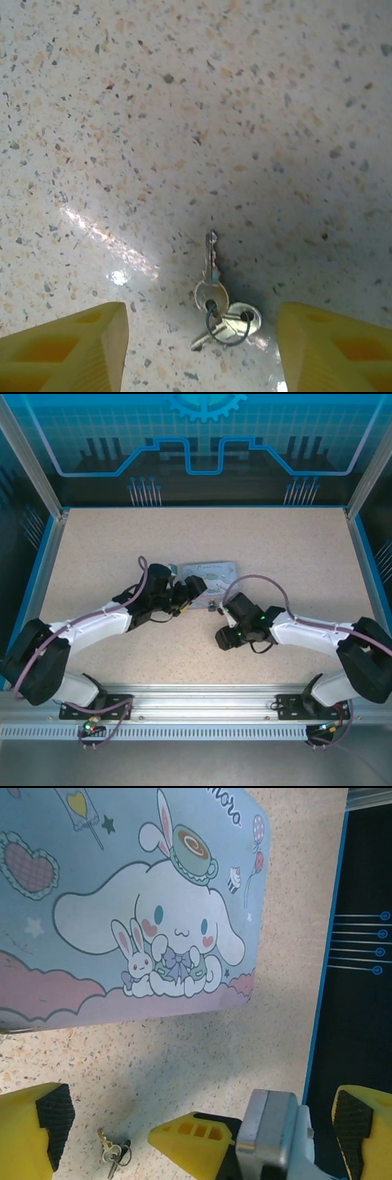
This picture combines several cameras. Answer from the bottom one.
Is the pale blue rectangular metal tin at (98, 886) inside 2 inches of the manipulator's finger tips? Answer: no
